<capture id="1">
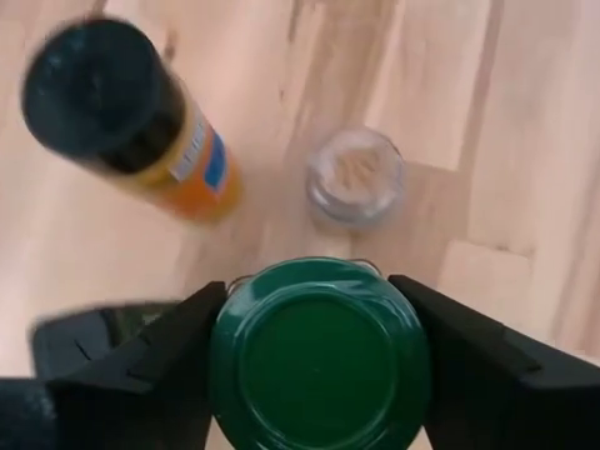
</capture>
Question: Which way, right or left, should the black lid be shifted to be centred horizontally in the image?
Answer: right

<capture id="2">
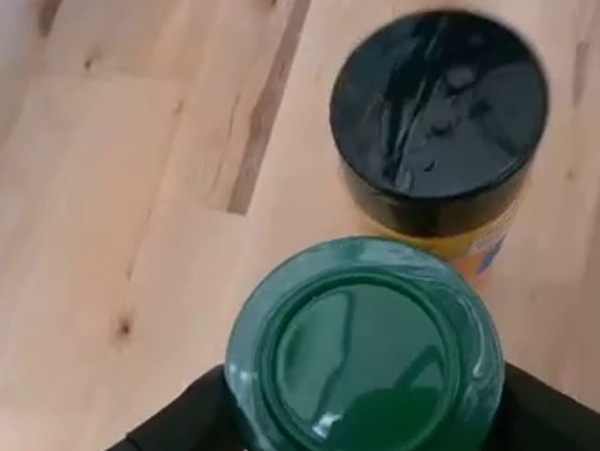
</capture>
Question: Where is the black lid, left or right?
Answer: right

